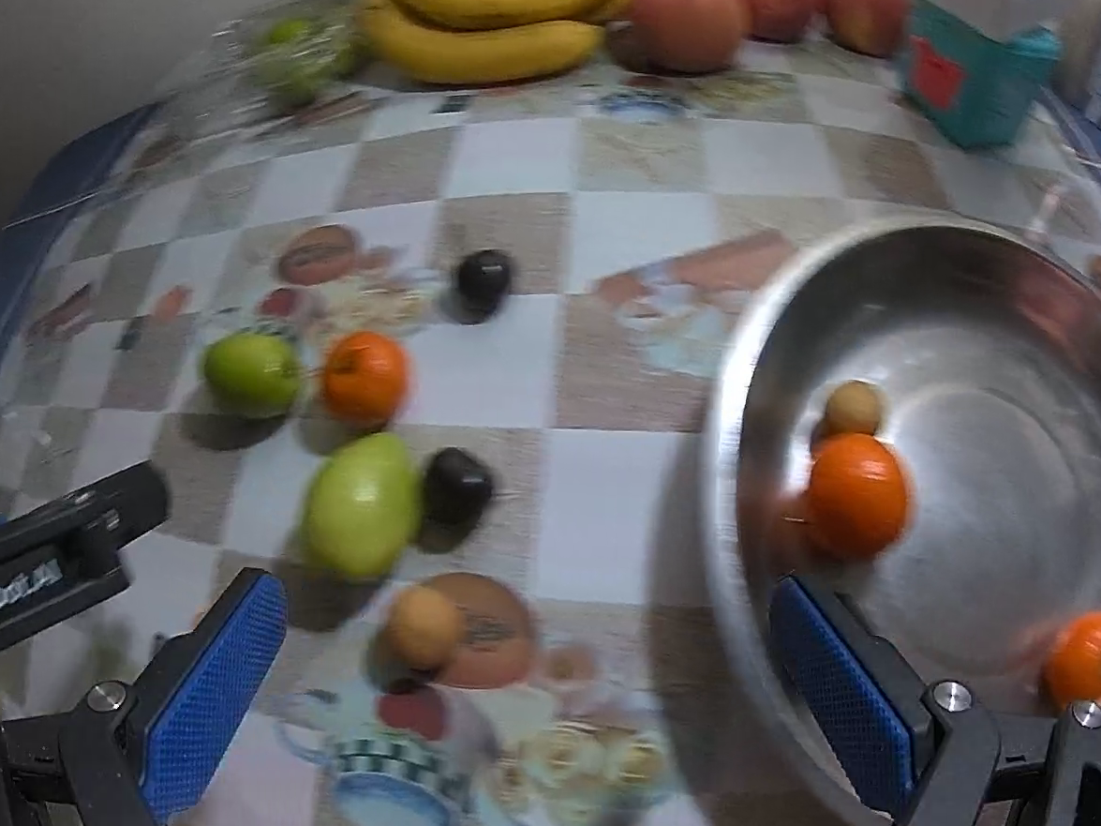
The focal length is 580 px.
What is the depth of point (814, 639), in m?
0.087
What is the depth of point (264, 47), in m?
0.393
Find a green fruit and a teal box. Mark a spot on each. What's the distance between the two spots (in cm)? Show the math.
Green fruit: at (363, 511), depth ≈ 17.4 cm
Teal box: at (960, 75), depth ≈ 20.7 cm
Gap in the image plane ≈ 36.3 cm
Depth gap = 20.7 − 17.4 = 3.3 cm
Distance = √(gap in the image plane² + depth gap²) = √(36.3² + 3.3²) = 36.4 cm
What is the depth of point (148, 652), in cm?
19.7
